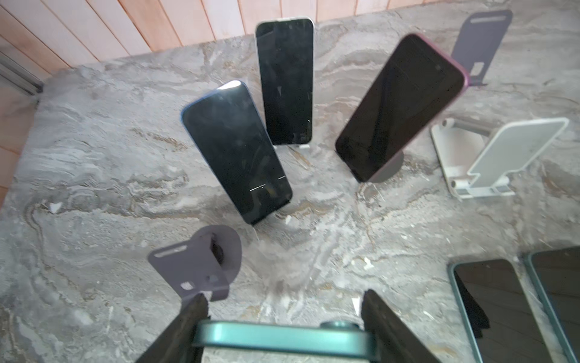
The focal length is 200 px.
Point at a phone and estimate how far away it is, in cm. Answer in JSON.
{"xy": [222, 121], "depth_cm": 20.3}
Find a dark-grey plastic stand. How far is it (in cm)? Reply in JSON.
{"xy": [198, 265], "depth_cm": 21.0}
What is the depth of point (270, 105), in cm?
28.5
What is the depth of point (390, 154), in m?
0.231
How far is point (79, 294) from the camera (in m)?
0.288
